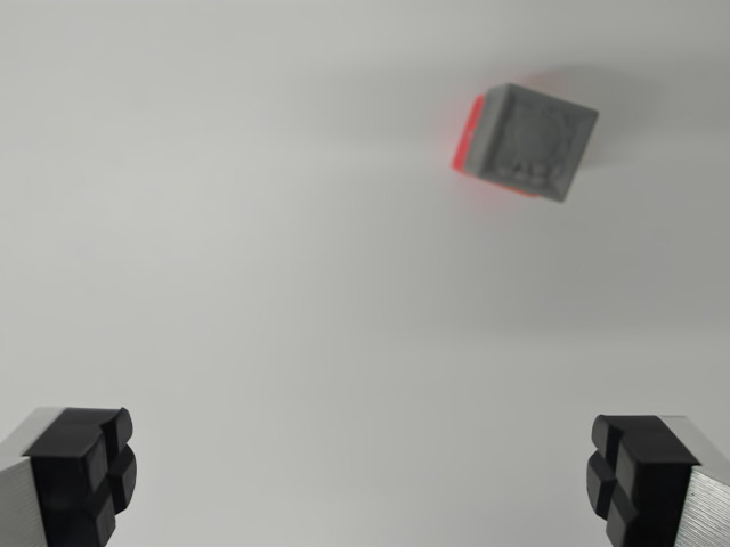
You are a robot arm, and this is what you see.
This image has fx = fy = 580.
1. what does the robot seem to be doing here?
reaching for a small cube
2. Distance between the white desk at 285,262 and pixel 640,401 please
~31.7 cm
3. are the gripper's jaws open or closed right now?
open
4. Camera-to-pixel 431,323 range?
~46.9 cm
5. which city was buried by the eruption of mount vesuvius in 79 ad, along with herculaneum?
it was the roman city of pompeii.
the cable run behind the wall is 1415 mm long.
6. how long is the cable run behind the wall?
the cable run is 1415 mm long.
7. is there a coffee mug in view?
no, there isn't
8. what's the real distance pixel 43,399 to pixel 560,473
~44.3 cm
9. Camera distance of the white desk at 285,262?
~45.6 cm
